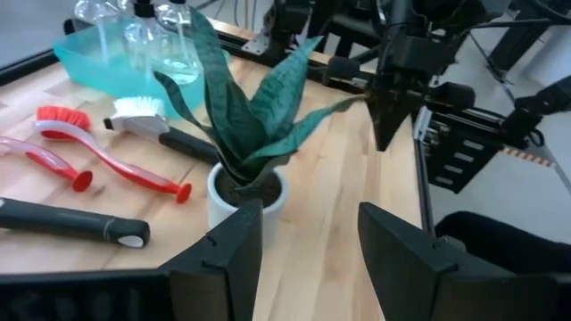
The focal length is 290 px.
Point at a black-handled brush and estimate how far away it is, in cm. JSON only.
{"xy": [24, 217], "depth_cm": 31.0}
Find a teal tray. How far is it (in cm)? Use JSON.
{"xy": [113, 78], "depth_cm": 49.6}
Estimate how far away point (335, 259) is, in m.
0.42
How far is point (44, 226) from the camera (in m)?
0.31
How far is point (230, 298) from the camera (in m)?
0.07
